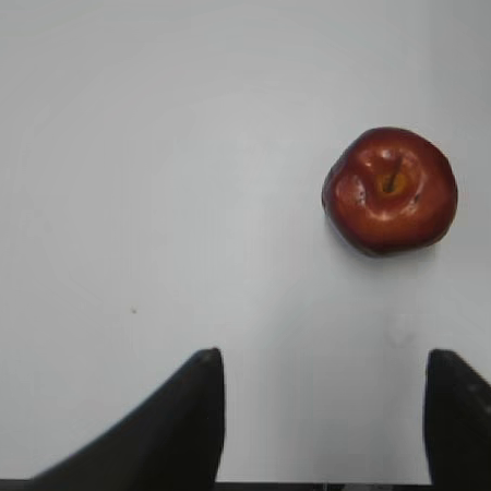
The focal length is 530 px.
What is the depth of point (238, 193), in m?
0.370
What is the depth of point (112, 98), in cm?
37.9
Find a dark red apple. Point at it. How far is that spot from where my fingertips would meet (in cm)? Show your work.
Where the fingertips would meet: pixel (326, 391), depth ≈ 12.0 cm
Dark red apple: pixel (390, 190), depth ≈ 29.8 cm
Ahead = object depth - fingertip depth = 29.8 - 12.0 = 17.8 cm
Right of the fingertips ≈ 3.9 cm
Down from the fingertips ≈ -6.4 cm
Straight-line distance = √(ahead² + right² + down²) = √(17.8² + 3.9² + (-6.4)²) = 19.3 cm
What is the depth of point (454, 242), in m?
0.364
